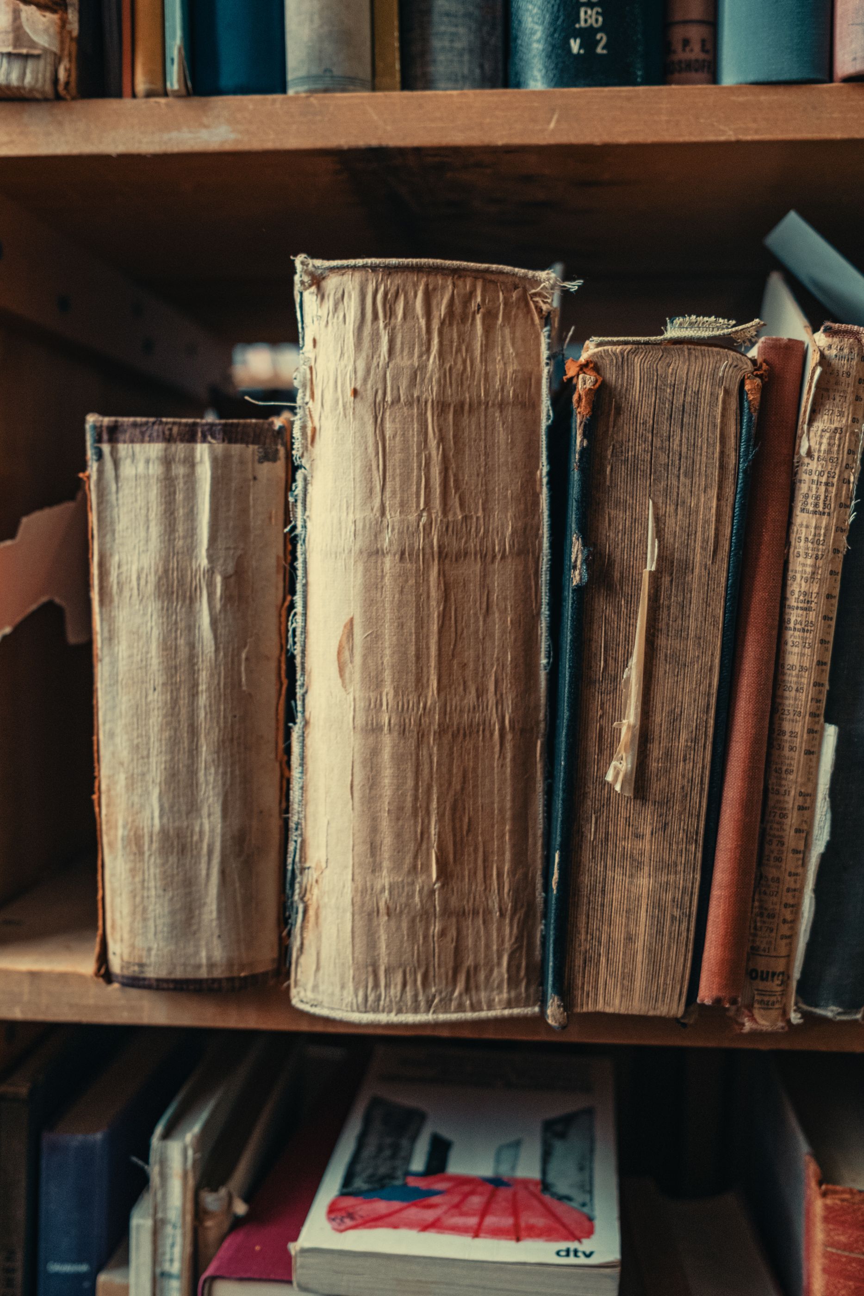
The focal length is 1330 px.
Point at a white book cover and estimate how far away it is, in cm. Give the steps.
Location: (475, 1160)
Opposite edges: (325, 1173), (613, 1149)
Size in pixels = sqrt((613 - 325)^2 + (1173 - 1149)^2) = 289 px
True size: about 11.6 cm
Distance from the camera = focal length * true size / size in pixels = 1330 * 11.6 / 289 = 53.4 cm
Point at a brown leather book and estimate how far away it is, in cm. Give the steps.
Location: (751, 674)
Opposite edges: (720, 1000), (783, 337)
Size in pixels = sqrt((783 - 720)^2 + (1000 - 337)^2) = 666 px
True size: about 21.8 cm
Distance from the camera = focal length * true size / size in pixels = 1330 * 21.8 / 666 = 43.5 cm
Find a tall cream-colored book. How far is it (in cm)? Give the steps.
Location: (421, 640)
Opposite edges: (416, 1019), (426, 262)
Size in pixels = sqrt((426 - 416)^2 + (1019 - 262)^2) = 757 px
True size: about 25.1 cm
Distance from the camera = focal length * true size / size in pixels = 1330 * 25.1 / 757 = 44.1 cm
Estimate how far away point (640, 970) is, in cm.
44.4
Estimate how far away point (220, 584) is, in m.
0.454
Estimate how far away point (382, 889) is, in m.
0.443
